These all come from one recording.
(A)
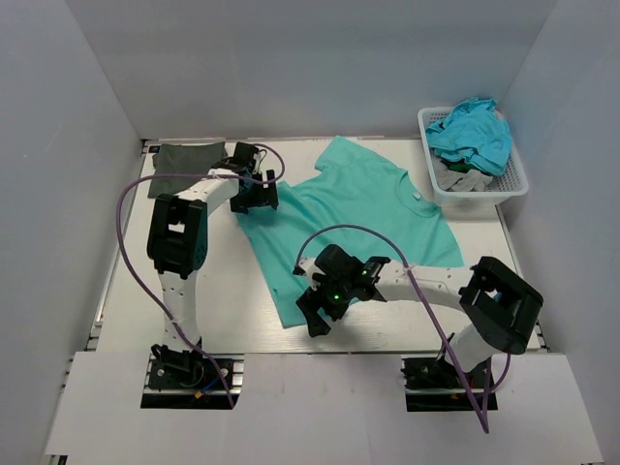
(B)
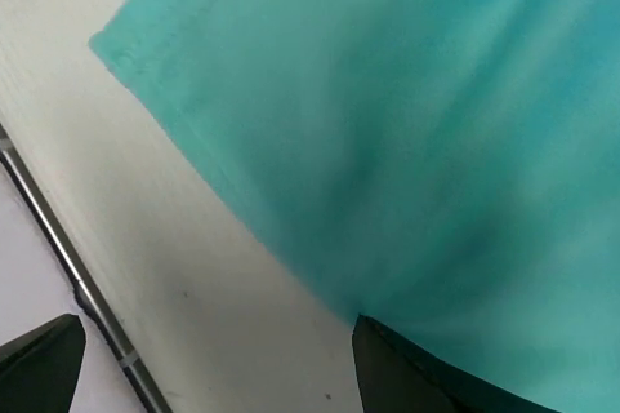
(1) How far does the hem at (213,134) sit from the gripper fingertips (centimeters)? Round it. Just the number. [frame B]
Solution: 6
